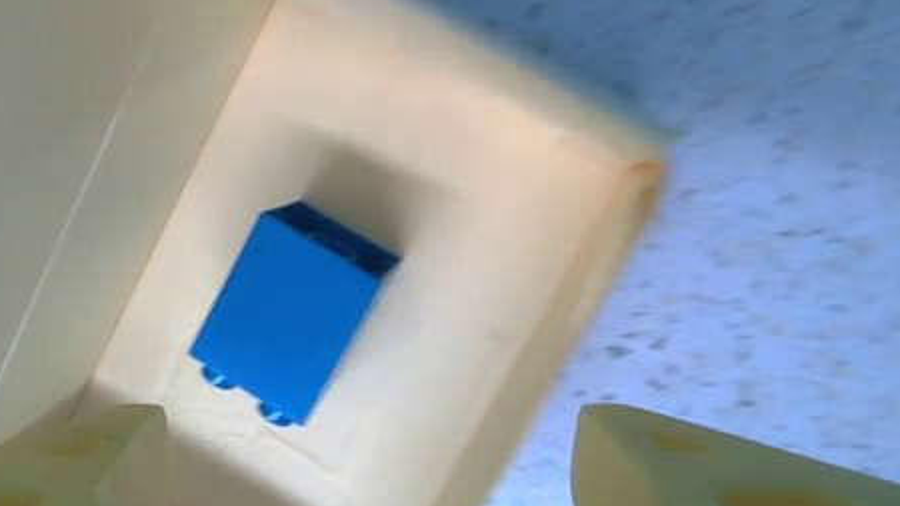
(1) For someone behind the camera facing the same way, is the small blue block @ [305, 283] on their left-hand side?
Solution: Yes
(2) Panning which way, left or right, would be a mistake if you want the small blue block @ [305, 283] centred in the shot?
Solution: Right
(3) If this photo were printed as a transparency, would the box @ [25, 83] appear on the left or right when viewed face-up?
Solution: Left
